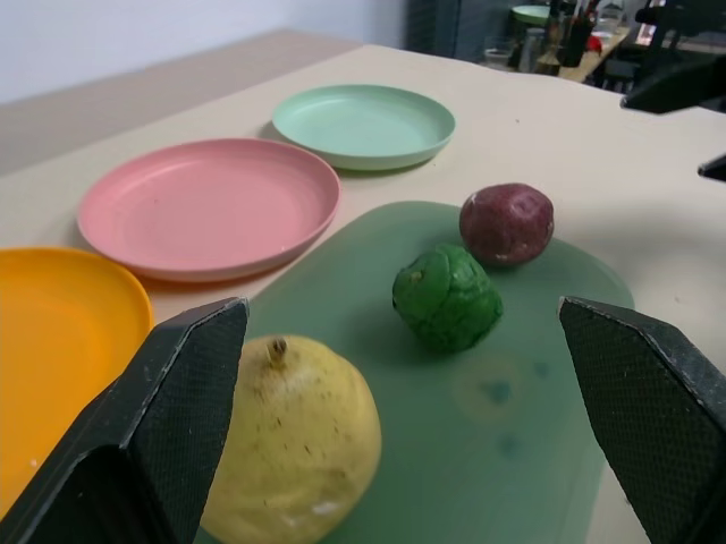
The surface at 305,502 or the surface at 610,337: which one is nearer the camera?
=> surface at 610,337
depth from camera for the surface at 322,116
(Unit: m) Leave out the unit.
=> 0.523
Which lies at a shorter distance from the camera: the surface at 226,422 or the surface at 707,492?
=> surface at 707,492
